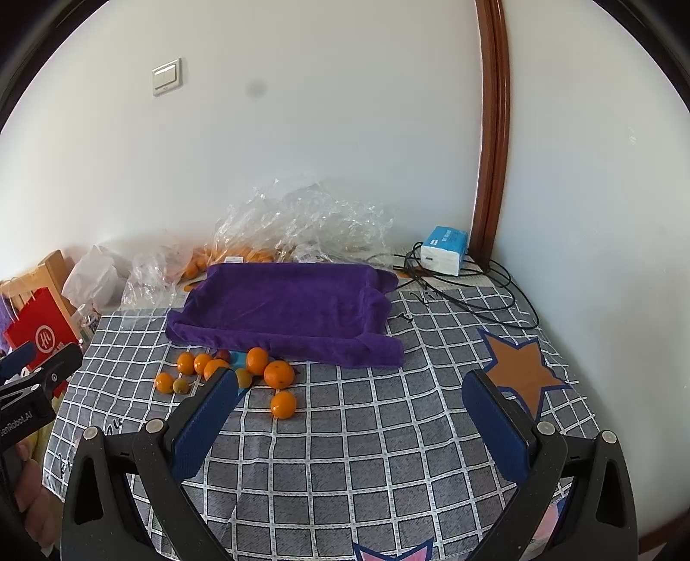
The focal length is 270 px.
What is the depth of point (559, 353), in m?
0.408
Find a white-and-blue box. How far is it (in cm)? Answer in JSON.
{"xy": [444, 250], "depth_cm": 53.2}
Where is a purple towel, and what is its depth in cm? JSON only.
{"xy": [322, 312], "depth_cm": 45.5}
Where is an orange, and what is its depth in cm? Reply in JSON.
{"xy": [279, 374], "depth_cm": 32.7}
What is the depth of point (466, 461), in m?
0.233
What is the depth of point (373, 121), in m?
0.517
